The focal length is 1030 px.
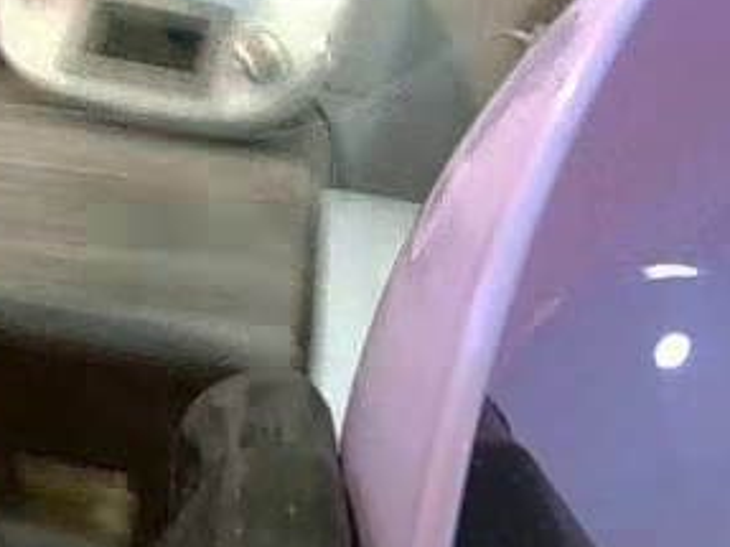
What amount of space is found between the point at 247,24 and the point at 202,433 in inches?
30.80

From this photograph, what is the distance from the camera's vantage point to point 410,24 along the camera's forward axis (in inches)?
42.55

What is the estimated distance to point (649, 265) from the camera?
12.6cm

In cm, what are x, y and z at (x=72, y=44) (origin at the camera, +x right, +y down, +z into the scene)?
(-22.9, -17.8, 80.7)

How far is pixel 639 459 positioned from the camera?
0.126 metres

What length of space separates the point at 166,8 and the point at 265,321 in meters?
0.441

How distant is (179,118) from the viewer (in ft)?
2.596

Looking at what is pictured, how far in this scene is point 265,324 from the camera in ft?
1.528

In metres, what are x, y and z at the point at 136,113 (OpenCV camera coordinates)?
(-0.177, -0.122, 0.796)

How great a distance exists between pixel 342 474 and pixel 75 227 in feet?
1.633

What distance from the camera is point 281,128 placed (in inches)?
32.26

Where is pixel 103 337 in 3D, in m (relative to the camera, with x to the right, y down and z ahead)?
(-0.110, 0.026, 0.424)

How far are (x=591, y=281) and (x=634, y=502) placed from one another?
2.8cm

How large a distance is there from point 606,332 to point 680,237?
1.4 cm

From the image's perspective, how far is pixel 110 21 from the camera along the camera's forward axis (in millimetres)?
818

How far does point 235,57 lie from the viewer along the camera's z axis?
0.817 metres

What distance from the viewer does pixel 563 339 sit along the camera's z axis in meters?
0.121
